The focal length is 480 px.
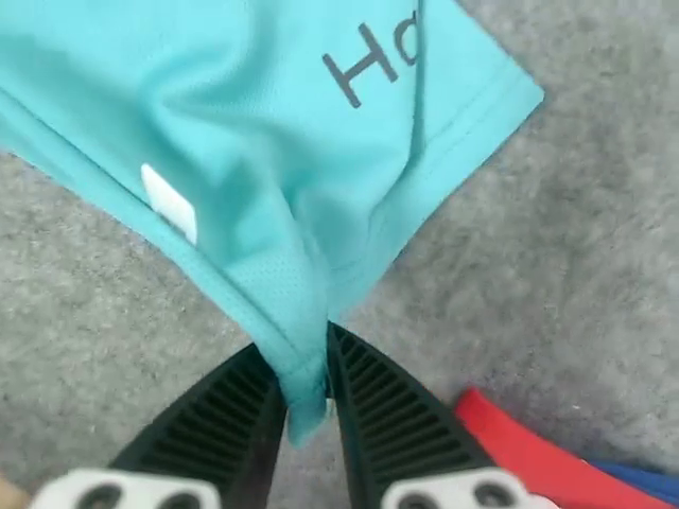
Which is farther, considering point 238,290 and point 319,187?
point 319,187

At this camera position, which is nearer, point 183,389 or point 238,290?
point 238,290

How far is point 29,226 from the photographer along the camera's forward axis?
165 mm

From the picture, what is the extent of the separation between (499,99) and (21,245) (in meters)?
0.172

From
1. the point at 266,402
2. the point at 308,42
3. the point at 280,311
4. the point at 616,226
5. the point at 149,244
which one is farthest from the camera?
the point at 616,226

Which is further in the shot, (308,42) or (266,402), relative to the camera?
(308,42)

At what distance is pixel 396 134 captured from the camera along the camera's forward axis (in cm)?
15.6

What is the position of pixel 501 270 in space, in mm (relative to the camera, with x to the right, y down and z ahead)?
(61, 6, 193)

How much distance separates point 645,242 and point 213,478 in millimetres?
191

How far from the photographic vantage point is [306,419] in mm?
128

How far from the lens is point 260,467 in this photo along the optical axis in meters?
0.094

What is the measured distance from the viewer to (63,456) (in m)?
0.192

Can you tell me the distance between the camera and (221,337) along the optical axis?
186 millimetres

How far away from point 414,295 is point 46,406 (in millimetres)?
150

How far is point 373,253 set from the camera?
164 millimetres

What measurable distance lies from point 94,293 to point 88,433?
6.0 cm

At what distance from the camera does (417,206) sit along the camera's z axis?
166 mm

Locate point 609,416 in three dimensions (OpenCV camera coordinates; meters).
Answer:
(0.120, 0.075, 0.222)

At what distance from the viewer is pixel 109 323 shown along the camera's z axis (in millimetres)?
179

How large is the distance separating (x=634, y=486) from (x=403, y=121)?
0.658 ft

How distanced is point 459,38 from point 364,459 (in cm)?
13.5

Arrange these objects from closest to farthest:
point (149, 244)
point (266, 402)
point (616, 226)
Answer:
point (266, 402), point (149, 244), point (616, 226)

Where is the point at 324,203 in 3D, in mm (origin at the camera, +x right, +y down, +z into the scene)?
(-8, -17, 151)
